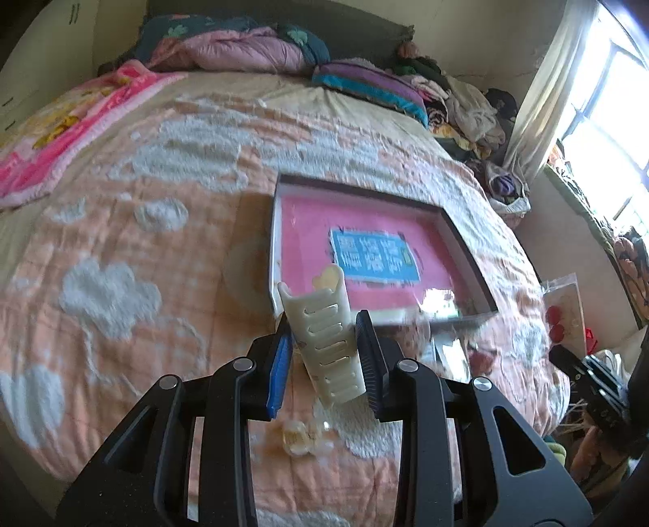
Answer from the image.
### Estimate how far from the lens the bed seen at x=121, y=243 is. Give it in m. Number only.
0.230

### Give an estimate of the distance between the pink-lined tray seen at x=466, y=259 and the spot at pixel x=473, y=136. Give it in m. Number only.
1.543

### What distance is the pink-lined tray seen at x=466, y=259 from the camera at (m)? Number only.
0.360

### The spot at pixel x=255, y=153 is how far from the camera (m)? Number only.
0.412

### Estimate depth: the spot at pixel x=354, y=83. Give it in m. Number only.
0.937

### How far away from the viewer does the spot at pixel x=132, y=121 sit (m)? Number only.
0.412

